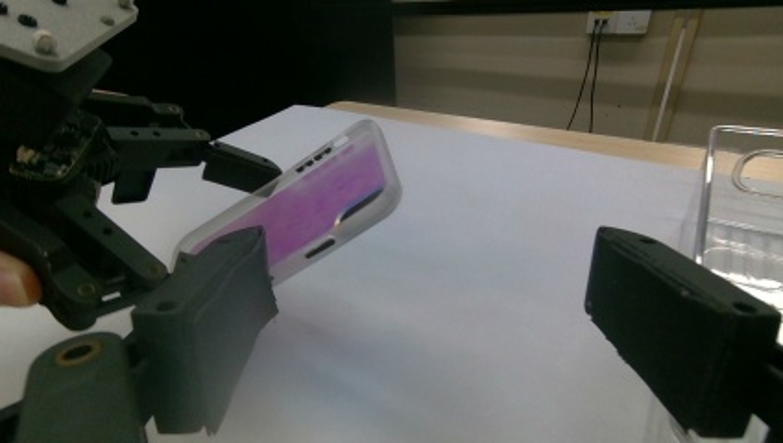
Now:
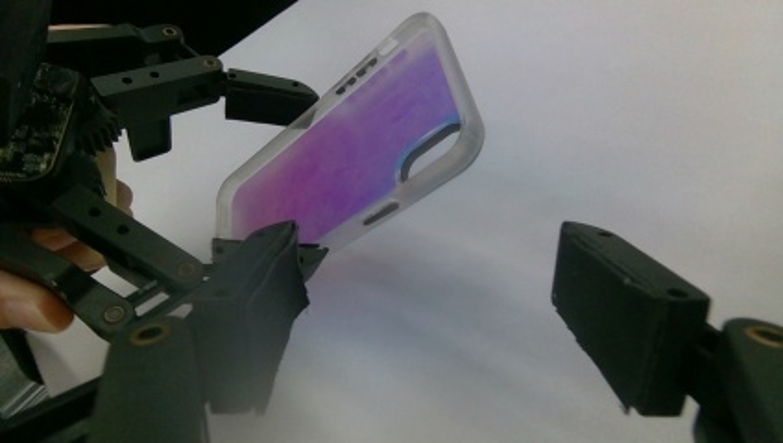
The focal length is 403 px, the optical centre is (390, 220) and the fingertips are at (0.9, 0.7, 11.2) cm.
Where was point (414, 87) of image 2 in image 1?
[356, 168]
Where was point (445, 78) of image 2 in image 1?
[379, 162]
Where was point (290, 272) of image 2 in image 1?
[255, 277]
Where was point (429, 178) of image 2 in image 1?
[360, 221]
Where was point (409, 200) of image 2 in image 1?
[343, 239]
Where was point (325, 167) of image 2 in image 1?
[279, 223]
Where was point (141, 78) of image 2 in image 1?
[145, 134]
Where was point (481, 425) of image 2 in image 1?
out of view
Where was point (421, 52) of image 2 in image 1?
[364, 146]
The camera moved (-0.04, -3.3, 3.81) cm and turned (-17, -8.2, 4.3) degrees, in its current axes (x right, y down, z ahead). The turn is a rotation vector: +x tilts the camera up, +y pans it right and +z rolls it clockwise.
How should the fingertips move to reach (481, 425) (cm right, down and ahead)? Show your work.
Same point in image 1: out of view, so can't triangulate
Depth by eye ≈ 16.6 cm
Right of the camera = (x - centre x) × depth / focal length = (481 - 390) × 16.6 / 403 = 3.7 cm
Down from the camera = (y - centre y) × depth / focal length = (425 - 220) × 16.6 / 403 = 8.4 cm
Offset = (right, down, depth) - fingertips = (3.7, 8.4, 16.6) - (0.9, 0.7, 11.2) = (2.8, 7.7, 5.4) cm
Between the fingers? no
